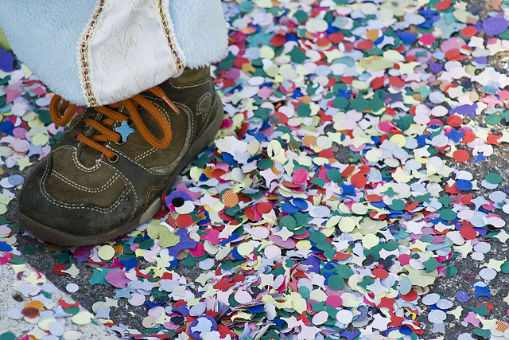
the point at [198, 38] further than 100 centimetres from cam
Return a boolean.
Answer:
False
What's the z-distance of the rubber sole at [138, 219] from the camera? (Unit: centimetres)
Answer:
65.8 centimetres.
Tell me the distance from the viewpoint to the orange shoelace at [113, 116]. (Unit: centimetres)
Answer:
65.0 centimetres.
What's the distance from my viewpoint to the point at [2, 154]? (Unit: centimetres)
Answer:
70.9 centimetres.
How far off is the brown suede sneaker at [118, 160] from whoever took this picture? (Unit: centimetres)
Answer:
65.1 centimetres.
